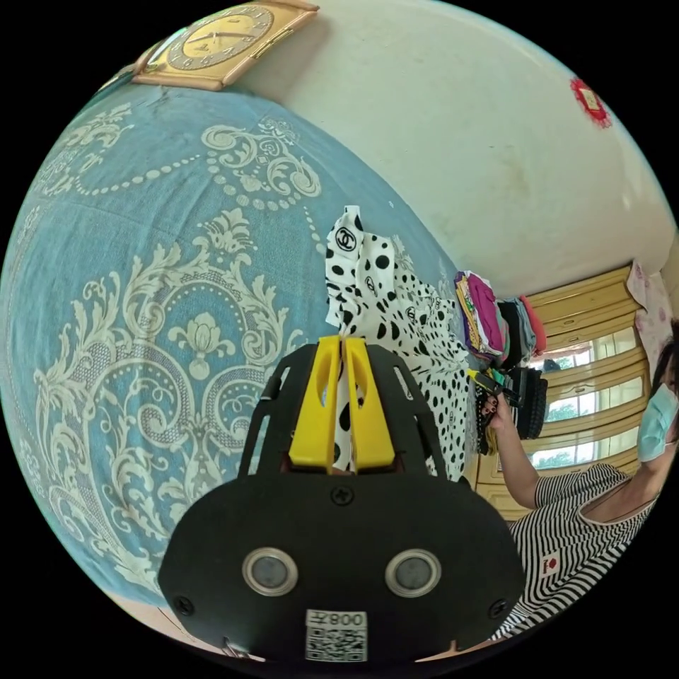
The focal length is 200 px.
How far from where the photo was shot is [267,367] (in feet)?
0.863

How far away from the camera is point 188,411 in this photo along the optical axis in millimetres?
180

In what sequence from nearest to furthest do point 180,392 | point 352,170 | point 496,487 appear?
point 180,392 → point 352,170 → point 496,487

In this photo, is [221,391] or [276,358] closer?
[221,391]

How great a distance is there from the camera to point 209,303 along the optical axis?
0.723 ft

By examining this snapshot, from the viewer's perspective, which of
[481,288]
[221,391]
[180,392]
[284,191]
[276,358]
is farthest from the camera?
[481,288]

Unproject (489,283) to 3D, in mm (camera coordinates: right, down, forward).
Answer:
(1070, -443, 1170)

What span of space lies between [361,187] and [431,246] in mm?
583

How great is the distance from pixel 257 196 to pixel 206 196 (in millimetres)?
99

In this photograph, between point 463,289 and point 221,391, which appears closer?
point 221,391

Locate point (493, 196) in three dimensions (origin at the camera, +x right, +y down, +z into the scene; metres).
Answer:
(0.819, -0.799, 0.696)

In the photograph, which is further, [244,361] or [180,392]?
[244,361]

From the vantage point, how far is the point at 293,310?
0.310 metres

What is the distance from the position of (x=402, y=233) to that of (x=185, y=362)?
793mm

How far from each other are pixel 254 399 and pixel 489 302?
146.0cm

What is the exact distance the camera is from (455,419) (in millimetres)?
648

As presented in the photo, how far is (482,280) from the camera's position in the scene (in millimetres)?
1115

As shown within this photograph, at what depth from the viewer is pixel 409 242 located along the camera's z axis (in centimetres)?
71.6

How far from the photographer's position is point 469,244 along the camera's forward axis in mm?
1090

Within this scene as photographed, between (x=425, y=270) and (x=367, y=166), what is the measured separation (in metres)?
0.523

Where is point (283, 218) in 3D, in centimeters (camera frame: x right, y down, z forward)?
(-11.0, -23.8, 32.3)

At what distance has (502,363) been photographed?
130.7 centimetres

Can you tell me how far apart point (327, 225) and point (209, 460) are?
1.569ft
